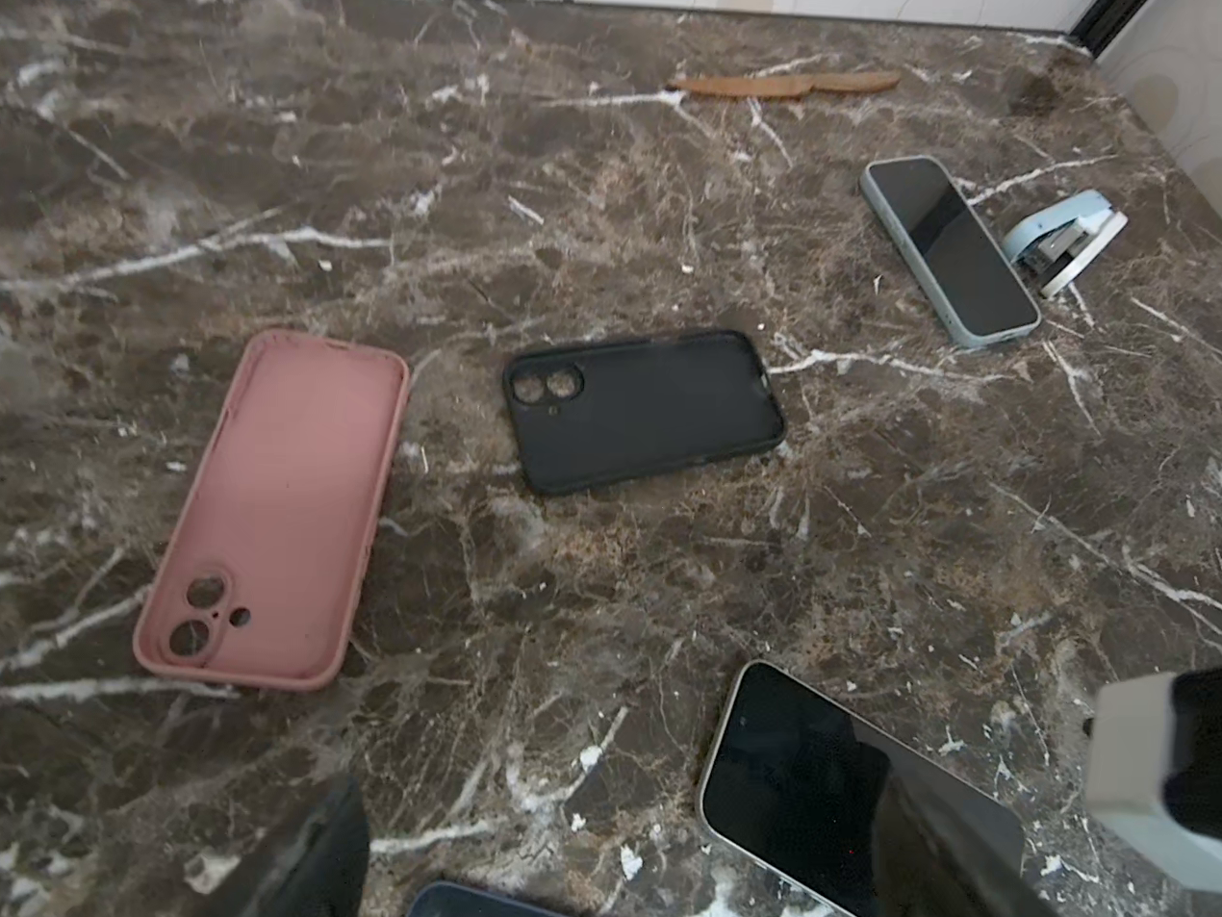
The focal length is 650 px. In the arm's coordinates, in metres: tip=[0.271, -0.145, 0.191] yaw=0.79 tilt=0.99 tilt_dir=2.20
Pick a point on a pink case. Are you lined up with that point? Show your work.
Pink case: at (274, 531)
Spot straight below the gripper: (496, 826)
Gap right in the picture ≈ -0.103 m
Gap up in the picture ≈ 0.104 m
Picture right, in the arm's axes = (cos(yaw), sin(yaw)) = (cos(0.79), sin(0.79)) = (0.704, 0.710)
Picture up, in the arm's axes = (-sin(yaw), cos(yaw)) = (-0.710, 0.704)
Move = gap right × picture right + gap up × picture up = -0.103 × (0.704, 0.710) + 0.104 × (-0.710, 0.704) = (-0.146, 0.000) m
Goal = tip + move = (0.271, -0.145) + (-0.146, 0.000) = (0.125, -0.145) m
Length of the move = √((-0.146)² + 0.000²) = 0.146 m
Lined up (within 0.02 m)? 0.146 ≥ 0.02, so no
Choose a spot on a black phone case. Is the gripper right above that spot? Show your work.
Black phone case: at (672, 403)
Spot straight below the gripper: (496, 826)
Gap right in the picture ≈ 0.079 m
Gap up in the picture ≈ 0.188 m
Picture right, in the arm's axes = (cos(yaw), sin(yaw)) = (cos(0.79), sin(0.79)) = (0.704, 0.710)
Picture up, in the arm's axes = (-sin(yaw), cos(yaw)) = (-0.710, 0.704)
Move = gap right × picture right + gap up × picture up = 0.079 × (0.704, 0.710) + 0.188 × (-0.710, 0.704) = (-0.078, 0.188) m
Goal = tip + move = (0.271, -0.145) + (-0.078, 0.188) = (0.193, 0.043) m
Length of the move = √((-0.078)² + 0.188²) = 0.204 m
Lined up (within 0.02 m)? 0.204 ≥ 0.02, so no
